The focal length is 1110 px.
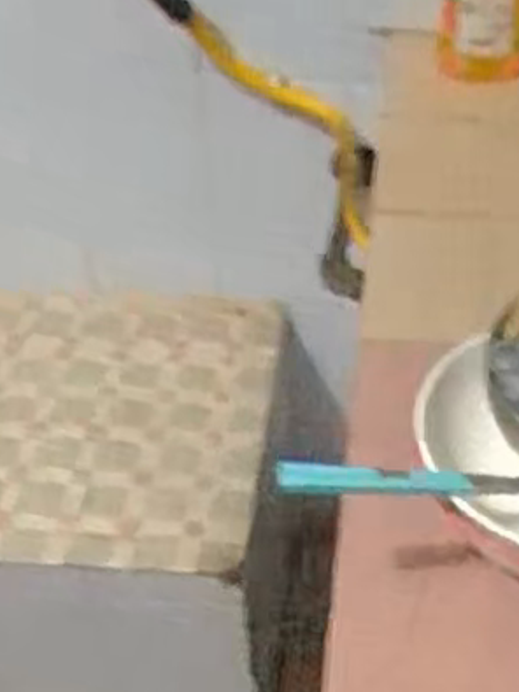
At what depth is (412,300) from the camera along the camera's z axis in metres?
1.317

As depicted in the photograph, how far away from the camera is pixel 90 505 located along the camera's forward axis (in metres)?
1.080

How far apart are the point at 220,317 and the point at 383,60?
15.08 inches

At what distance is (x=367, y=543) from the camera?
1.971ft

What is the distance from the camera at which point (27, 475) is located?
3.656ft

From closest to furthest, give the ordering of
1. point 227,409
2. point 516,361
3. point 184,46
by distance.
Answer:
point 516,361 < point 184,46 < point 227,409

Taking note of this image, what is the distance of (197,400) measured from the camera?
1259 mm

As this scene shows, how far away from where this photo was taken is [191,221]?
1.256 metres

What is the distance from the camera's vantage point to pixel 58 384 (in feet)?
3.992

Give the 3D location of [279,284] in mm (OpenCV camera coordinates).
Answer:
(25, -72, 1310)

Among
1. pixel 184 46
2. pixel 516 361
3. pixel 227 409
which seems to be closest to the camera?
pixel 516 361

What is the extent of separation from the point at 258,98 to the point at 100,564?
18.49 inches

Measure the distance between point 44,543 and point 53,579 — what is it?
0.068 m

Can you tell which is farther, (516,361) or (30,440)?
(30,440)

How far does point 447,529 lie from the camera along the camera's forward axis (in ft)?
1.919

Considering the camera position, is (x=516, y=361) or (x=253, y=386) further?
(x=253, y=386)

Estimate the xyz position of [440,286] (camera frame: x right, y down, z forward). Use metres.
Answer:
(0.210, -0.069, 1.271)

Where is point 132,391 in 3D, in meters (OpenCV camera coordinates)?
(-0.140, 0.051, 1.255)

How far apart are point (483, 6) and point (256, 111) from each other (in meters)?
0.262

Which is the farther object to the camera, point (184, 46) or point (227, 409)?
point (227, 409)

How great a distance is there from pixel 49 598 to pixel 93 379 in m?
0.293

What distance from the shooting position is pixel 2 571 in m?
1.038
